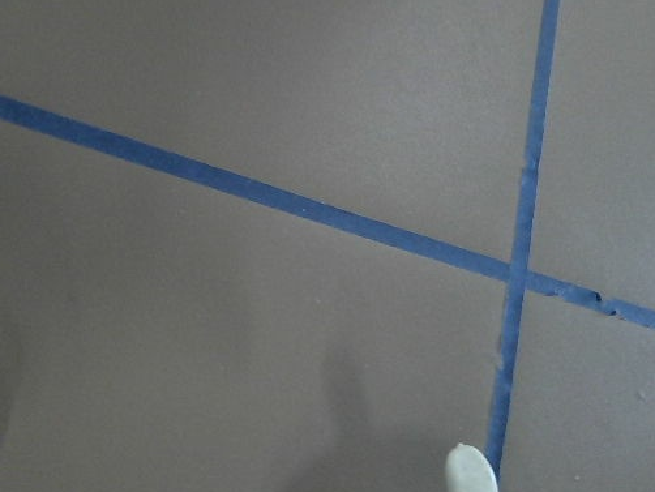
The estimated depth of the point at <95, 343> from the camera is 24 centimeters.
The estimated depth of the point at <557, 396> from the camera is 31 centimeters.
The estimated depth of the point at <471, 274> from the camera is 30 centimeters.
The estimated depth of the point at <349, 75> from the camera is 30 centimeters.
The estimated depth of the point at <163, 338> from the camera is 25 centimeters.
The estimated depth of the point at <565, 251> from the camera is 32 centimeters.
